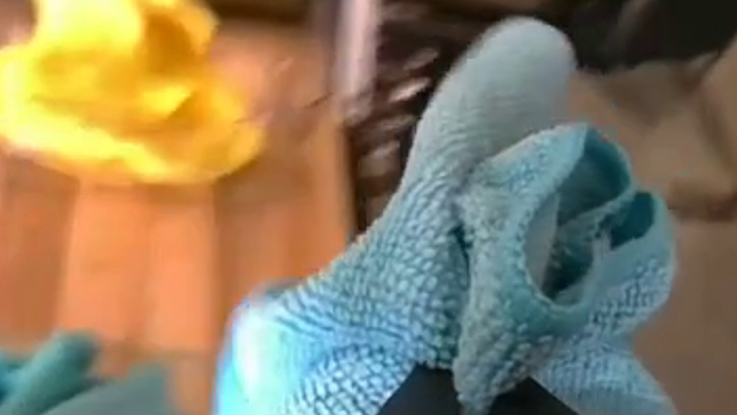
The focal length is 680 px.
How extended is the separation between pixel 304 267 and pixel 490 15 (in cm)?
35.7

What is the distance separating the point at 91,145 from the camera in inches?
17.40

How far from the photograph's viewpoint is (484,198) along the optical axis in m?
0.10

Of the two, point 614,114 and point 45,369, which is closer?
point 45,369

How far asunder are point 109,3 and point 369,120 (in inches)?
8.18

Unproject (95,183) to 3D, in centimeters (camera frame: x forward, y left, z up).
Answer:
(46.9, 18.3, 1.5)

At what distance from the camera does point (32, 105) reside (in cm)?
43.6

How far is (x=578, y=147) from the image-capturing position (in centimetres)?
10.5

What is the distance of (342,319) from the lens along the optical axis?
4.32 inches

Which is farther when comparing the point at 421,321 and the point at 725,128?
the point at 725,128

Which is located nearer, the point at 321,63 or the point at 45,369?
the point at 45,369

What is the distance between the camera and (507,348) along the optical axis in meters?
0.09

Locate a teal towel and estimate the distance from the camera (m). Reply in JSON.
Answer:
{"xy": [516, 246], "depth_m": 0.094}

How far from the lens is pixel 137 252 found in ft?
1.46

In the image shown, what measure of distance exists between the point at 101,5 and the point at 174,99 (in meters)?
0.08

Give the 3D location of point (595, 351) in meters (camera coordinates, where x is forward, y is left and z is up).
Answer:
(0.101, -0.035, -0.022)

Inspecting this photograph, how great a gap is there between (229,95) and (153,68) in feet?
0.17

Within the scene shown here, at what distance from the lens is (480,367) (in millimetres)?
90
